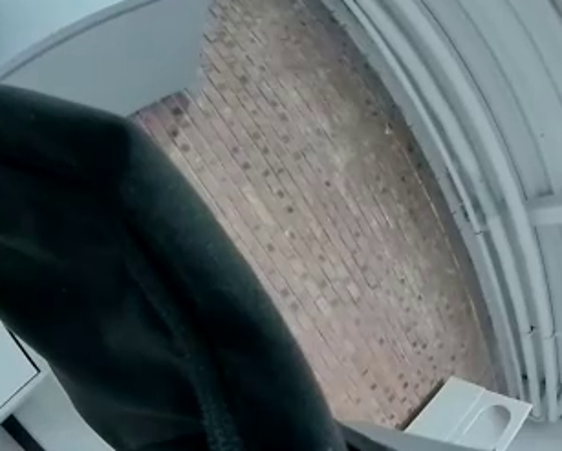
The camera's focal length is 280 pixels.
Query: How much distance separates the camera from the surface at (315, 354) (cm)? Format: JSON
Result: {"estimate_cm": 119.4}
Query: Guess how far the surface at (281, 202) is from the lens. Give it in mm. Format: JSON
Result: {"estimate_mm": 1259}
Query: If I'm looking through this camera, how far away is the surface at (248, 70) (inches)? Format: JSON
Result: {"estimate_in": 51.9}
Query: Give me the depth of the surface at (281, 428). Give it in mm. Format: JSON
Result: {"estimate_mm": 63}
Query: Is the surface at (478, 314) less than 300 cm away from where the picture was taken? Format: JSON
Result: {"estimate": true}
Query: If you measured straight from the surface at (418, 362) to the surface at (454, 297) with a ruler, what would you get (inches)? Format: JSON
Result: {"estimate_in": 19.6}
